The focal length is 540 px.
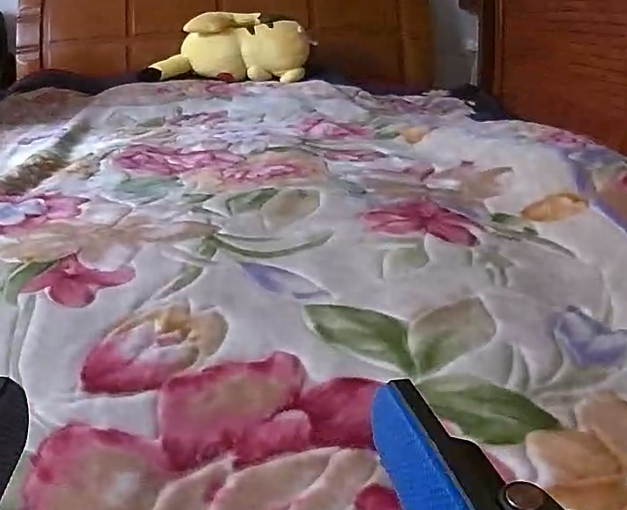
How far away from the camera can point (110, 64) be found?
72.51 inches

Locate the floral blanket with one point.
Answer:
(204, 260)

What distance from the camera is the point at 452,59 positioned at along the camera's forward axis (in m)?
2.08

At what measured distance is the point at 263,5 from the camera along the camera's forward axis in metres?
1.88

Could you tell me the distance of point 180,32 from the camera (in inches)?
73.09

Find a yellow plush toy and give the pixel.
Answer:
(249, 50)

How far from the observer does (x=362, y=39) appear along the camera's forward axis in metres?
1.96

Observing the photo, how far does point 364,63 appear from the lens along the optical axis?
1.98 metres

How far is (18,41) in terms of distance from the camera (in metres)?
1.78
